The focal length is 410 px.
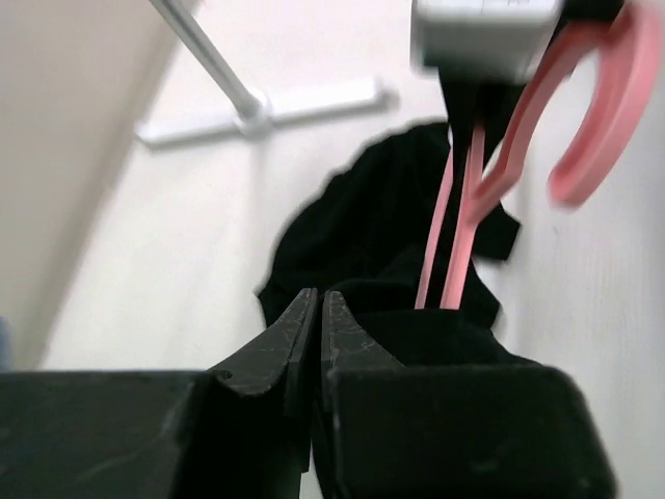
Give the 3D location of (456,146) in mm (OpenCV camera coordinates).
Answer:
(72, -65, 240)

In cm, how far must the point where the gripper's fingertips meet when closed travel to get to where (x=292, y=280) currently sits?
25.0

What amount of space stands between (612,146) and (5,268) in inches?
24.76

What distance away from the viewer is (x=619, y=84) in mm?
111

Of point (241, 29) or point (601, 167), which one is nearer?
point (601, 167)

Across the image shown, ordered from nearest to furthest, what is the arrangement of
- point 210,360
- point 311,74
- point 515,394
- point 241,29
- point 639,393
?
point 515,394 → point 639,393 → point 210,360 → point 311,74 → point 241,29

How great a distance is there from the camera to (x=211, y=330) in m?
0.466

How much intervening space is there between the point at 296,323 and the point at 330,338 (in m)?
0.014

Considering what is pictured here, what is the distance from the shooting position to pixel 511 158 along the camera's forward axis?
0.584ft

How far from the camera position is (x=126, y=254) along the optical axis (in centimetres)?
54.6

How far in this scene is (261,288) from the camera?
44.4cm

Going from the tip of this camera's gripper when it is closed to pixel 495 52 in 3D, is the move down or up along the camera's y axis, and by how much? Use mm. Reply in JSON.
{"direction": "up", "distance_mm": 80}

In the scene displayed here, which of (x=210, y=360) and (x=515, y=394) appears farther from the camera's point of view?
(x=210, y=360)

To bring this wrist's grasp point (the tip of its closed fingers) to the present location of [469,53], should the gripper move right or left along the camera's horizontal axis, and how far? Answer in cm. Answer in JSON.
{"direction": "right", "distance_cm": 4.9}

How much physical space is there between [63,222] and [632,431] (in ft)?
2.271

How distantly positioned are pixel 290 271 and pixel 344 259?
0.055 meters

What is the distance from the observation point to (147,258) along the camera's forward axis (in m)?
0.532

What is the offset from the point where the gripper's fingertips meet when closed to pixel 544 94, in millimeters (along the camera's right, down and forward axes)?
(90, -81, 11)

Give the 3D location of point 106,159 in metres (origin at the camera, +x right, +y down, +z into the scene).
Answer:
(-0.350, -0.146, 0.615)

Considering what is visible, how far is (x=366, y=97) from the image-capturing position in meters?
0.489

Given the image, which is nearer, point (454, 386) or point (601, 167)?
point (454, 386)

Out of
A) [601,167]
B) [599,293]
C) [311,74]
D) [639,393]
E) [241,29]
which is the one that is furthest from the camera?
[241,29]

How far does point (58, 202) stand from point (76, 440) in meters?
0.646

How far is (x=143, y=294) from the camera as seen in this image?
51.4 centimetres

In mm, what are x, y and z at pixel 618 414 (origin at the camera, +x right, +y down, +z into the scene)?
(229, 128, 324)

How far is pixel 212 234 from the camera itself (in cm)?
51.1

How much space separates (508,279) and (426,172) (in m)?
0.128
